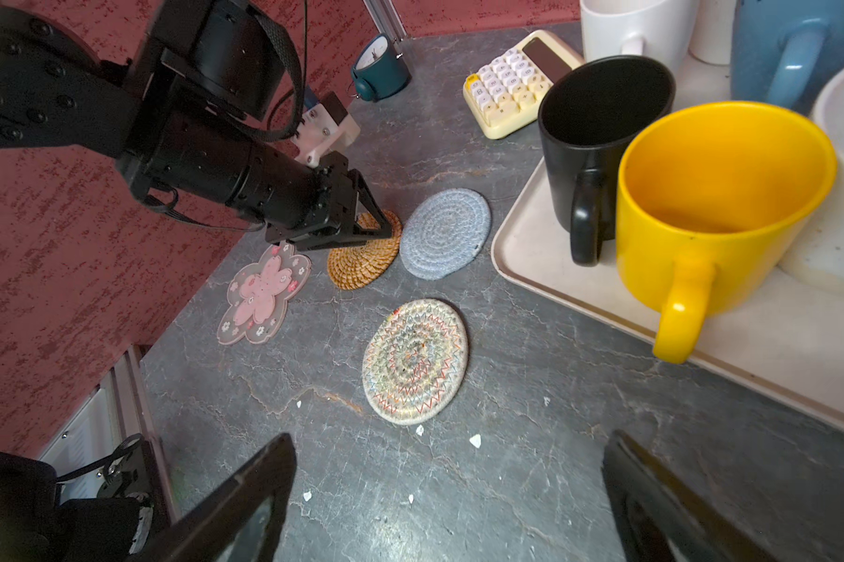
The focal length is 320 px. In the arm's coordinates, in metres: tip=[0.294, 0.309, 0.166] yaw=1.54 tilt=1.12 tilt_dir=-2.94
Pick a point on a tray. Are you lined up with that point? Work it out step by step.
Tray: pixel (804, 344)
Where the gripper would land, going straight down: (540, 479)
Gap right in the picture: about 0.162 m
Gap up in the picture: about 0.057 m
Picture right, in the arm's axes = (cos(yaw), sin(yaw)) = (cos(1.54), sin(1.54)) = (0.031, 1.000)
Picture up, in the arm's axes = (-sin(yaw), cos(yaw)) = (-1.000, 0.031)
Move = gap right * picture right + gap up * picture up = 0.162 * (0.031, 1.000) + 0.057 * (-1.000, 0.031) = (-0.052, 0.164) m
New position = tip + move = (0.294, 0.309) + (-0.052, 0.164) = (0.242, 0.473) m
Distance to move = sqrt((-0.052)^2 + 0.164^2) = 0.172 m
Lined up (within 0.02 m)? 0.172 >= 0.02, so no
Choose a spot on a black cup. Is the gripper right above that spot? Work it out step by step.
Black cup: pixel (617, 92)
Where the gripper would land, going straight down: (540, 479)
Gap right in the picture: about 0.111 m
Gap up in the picture: about 0.220 m
Picture right, in the arm's axes = (cos(yaw), sin(yaw)) = (cos(1.54), sin(1.54)) = (0.031, 1.000)
Picture up, in the arm's axes = (-sin(yaw), cos(yaw)) = (-1.000, 0.031)
Move = gap right * picture right + gap up * picture up = 0.111 * (0.031, 1.000) + 0.220 * (-1.000, 0.031) = (-0.217, 0.118) m
New position = tip + move = (0.294, 0.309) + (-0.217, 0.118) = (0.077, 0.427) m
Distance to move = sqrt((-0.217)^2 + 0.118^2) = 0.247 m
Lined up (within 0.02 m)? 0.247 >= 0.02, so no
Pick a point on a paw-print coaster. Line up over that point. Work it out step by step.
Paw-print coaster: pixel (270, 279)
Where the gripper would land, going straight down: (540, 479)
Gap right in the picture: about -0.327 m
Gap up in the picture: about 0.232 m
Picture right, in the arm's axes = (cos(yaw), sin(yaw)) = (cos(1.54), sin(1.54)) = (0.031, 1.000)
Picture up, in the arm's axes = (-sin(yaw), cos(yaw)) = (-1.000, 0.031)
Move = gap right * picture right + gap up * picture up = -0.327 * (0.031, 1.000) + 0.232 * (-1.000, 0.031) = (-0.242, -0.320) m
New position = tip + move = (0.294, 0.309) + (-0.242, -0.320) = (0.052, -0.011) m
Distance to move = sqrt((-0.242)^2 + (-0.320)^2) = 0.401 m
Lined up before the move (within 0.02 m)? 0.401 >= 0.02, so no
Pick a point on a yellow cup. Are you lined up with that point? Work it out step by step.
Yellow cup: pixel (727, 172)
Where the gripper would land, going straight down: (540, 479)
Gap right in the picture: about 0.145 m
Gap up in the picture: about 0.136 m
Picture right, in the arm's axes = (cos(yaw), sin(yaw)) = (cos(1.54), sin(1.54)) = (0.031, 1.000)
Picture up, in the arm's axes = (-sin(yaw), cos(yaw)) = (-1.000, 0.031)
Move = gap right * picture right + gap up * picture up = 0.145 * (0.031, 1.000) + 0.136 * (-1.000, 0.031) = (-0.132, 0.149) m
New position = tip + move = (0.294, 0.309) + (-0.132, 0.149) = (0.162, 0.458) m
Distance to move = sqrt((-0.132)^2 + 0.149^2) = 0.199 m
Lined up (within 0.02 m)? 0.199 >= 0.02, so no
